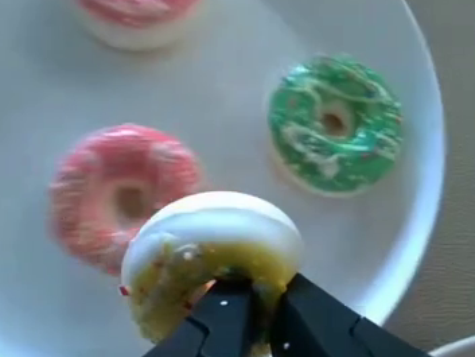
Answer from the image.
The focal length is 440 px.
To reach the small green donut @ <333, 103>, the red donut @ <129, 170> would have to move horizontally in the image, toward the right.
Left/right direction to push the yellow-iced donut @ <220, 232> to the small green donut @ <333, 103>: right.
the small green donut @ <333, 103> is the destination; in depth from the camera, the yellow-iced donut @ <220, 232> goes farther
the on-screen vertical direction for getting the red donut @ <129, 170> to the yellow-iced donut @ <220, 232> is down
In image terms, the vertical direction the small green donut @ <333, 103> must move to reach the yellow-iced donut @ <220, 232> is down.
